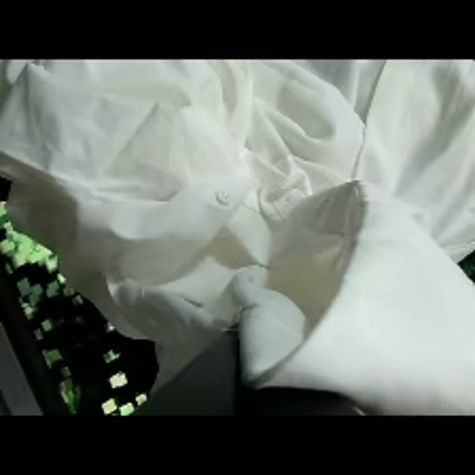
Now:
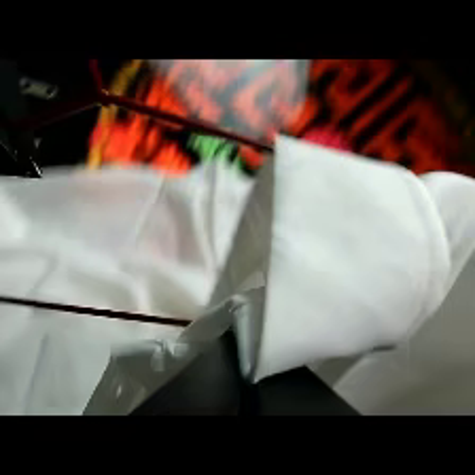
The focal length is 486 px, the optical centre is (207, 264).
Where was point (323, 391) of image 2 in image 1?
on the gripper
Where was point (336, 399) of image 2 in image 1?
on the gripper
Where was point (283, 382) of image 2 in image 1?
on the gripper
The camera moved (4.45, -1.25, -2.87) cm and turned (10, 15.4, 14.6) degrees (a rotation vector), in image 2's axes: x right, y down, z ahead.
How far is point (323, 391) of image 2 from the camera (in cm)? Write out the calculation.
In image 1: it moves with the camera, so can't triangulate
Estimated depth ≈ 11.3 cm
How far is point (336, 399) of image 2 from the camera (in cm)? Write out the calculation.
In image 1: it moves with the camera, so can't triangulate
Estimated depth ≈ 10.9 cm
